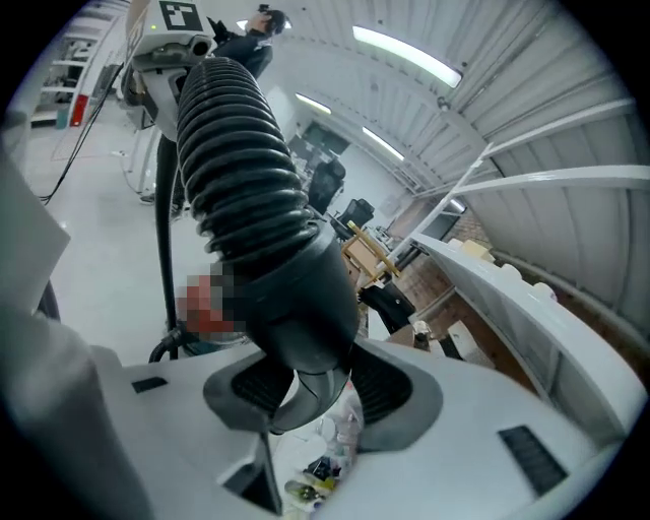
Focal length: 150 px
Question: Tell me the distance from the camera to pixel (x=423, y=161).
(A) 303 cm (B) 90 cm (C) 165 cm
Answer: (A) 303 cm

Question: Tell me the distance from the camera to pixel (x=362, y=300).
(A) 81 cm (B) 172 cm
Answer: (A) 81 cm

Question: Tell me the distance from the camera to pixel (x=322, y=169).
(A) 1127 cm (B) 559 cm (C) 277 cm (D) 138 cm
Answer: (D) 138 cm

Question: Tell me the distance from the camera to pixel (x=397, y=185).
(A) 862 cm (B) 1698 cm (C) 222 cm (D) 438 cm
Answer: (D) 438 cm

Question: Tell me the distance from the camera to pixel (x=432, y=344).
(A) 111 cm (B) 63 cm
Answer: (B) 63 cm

Question: Tell me the distance from the camera to pixel (x=314, y=134).
(A) 406 cm (B) 267 cm
Answer: (A) 406 cm

Question: What distance separates pixel (x=455, y=235) from the camera?
(A) 523 cm (B) 231 cm (C) 153 cm (D) 347 cm
Answer: (C) 153 cm

